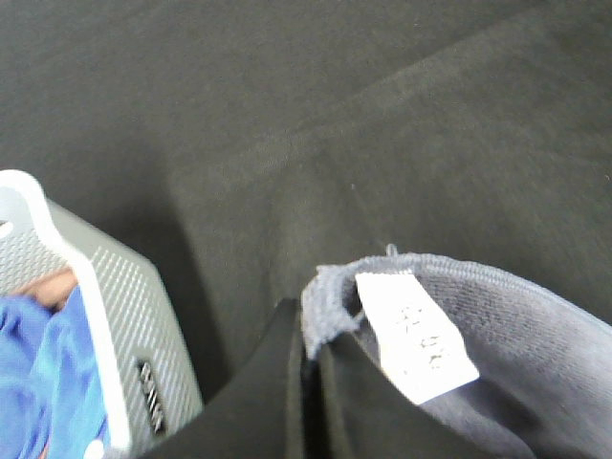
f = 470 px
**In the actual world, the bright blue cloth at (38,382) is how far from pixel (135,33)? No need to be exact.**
470 mm

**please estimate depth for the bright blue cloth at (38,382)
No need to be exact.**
403 mm

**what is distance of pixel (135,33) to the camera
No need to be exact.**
664 mm

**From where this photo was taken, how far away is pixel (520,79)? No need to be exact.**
497 mm

